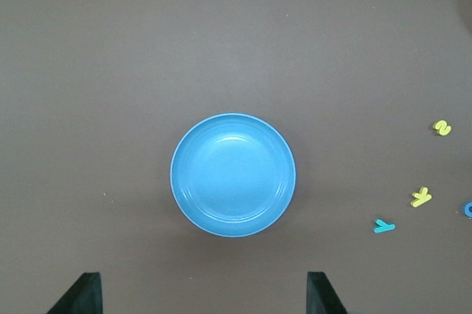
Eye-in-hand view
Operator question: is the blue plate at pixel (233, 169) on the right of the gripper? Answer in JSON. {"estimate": true}
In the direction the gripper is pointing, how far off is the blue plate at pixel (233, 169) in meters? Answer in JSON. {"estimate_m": 0.400}
